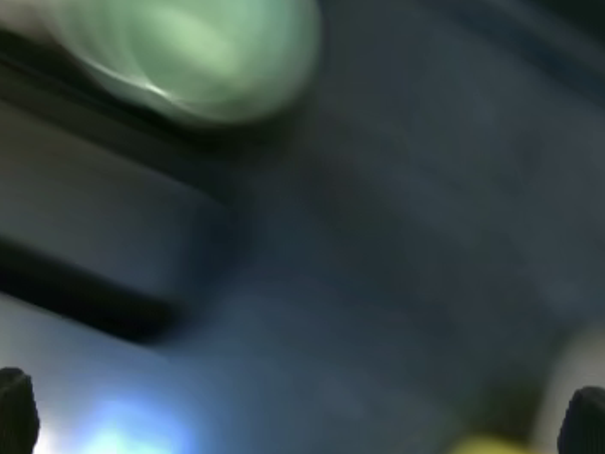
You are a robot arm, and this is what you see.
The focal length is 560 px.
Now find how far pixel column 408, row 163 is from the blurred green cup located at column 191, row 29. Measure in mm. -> 141 mm
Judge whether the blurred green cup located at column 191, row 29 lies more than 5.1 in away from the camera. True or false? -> true
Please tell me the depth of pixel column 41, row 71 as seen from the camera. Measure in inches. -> 10.2 in
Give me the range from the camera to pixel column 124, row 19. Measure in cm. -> 26.2 cm
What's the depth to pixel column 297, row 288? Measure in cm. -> 30.1 cm
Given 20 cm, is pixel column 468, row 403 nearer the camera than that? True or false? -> false
